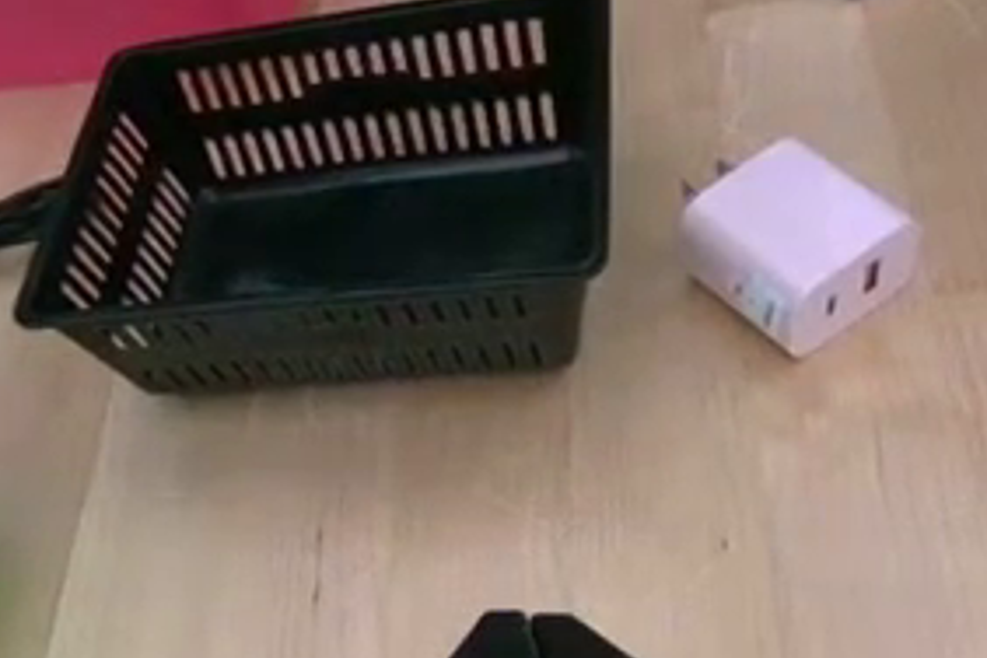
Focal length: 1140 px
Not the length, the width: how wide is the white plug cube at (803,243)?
52mm
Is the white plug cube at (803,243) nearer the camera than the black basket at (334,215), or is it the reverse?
the white plug cube
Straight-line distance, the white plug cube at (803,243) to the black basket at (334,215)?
148mm
